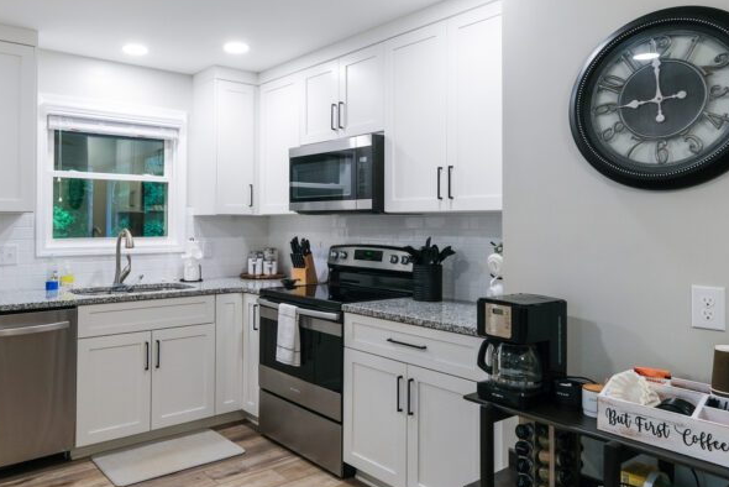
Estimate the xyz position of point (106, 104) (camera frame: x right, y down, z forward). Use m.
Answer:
(-1.80, -0.97, 3.90)

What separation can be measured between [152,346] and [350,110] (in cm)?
186

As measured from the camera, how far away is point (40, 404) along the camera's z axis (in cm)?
303

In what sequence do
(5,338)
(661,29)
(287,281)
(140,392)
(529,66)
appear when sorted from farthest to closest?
(287,281), (140,392), (5,338), (529,66), (661,29)

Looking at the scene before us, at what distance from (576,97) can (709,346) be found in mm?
891

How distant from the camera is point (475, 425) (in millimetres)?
2591

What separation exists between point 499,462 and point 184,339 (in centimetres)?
203

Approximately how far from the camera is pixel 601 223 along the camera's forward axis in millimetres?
2190

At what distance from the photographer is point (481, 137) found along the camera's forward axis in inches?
115

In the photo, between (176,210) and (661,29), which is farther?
(176,210)

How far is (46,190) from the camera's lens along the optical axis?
3668mm

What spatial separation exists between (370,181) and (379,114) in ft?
1.30

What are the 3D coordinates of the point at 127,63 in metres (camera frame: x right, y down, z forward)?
(-1.69, -1.28, 3.98)

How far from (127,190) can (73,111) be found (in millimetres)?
673

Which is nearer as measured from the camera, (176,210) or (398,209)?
(398,209)

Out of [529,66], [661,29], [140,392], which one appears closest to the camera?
[661,29]

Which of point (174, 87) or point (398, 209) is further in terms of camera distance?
point (174, 87)

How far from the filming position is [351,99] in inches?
140

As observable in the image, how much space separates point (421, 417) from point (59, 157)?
2.83m

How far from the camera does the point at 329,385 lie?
3237 mm

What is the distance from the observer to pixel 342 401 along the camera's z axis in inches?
125

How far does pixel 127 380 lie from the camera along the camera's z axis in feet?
11.1

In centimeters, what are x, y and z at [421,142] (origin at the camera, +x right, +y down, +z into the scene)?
(29, -53, 318)
